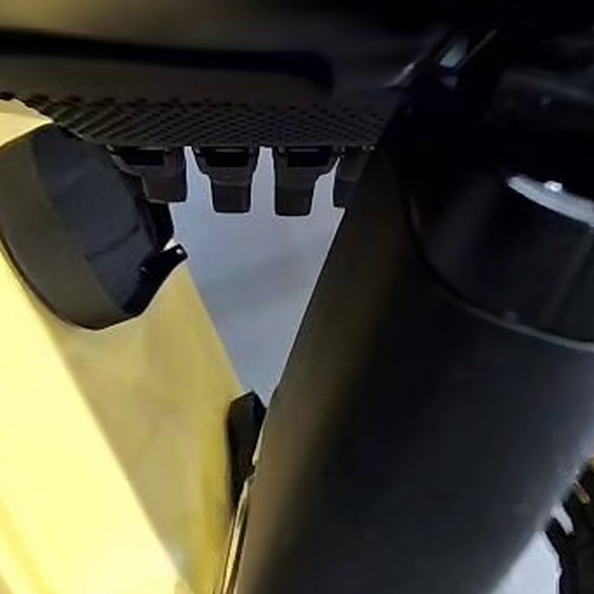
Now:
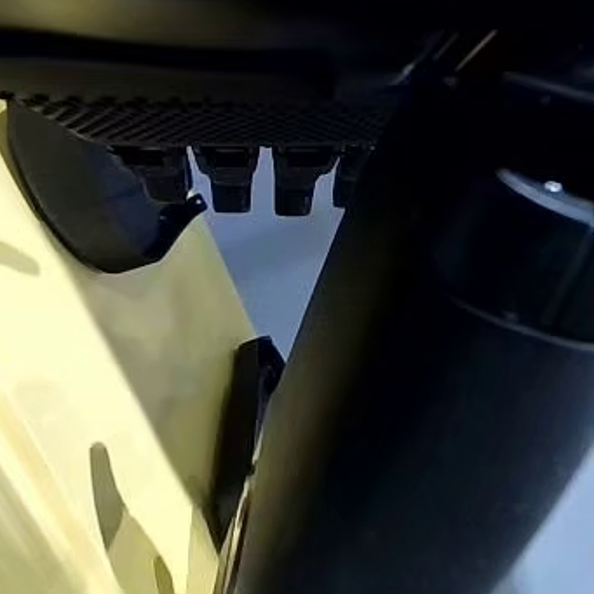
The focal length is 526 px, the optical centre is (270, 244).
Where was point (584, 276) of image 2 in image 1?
on the gripper
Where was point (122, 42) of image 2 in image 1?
on the gripper
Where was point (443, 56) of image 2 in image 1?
on the gripper
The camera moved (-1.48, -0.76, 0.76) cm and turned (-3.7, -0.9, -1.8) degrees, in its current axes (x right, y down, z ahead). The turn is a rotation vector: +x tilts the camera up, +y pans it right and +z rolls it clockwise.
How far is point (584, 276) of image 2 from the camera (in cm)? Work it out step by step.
Same point in image 1: it moves with the camera, so can't triangulate
Depth ≈ 4.7 cm
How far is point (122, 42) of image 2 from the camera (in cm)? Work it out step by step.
Same point in image 1: it moves with the camera, so can't triangulate
Depth ≈ 5.2 cm
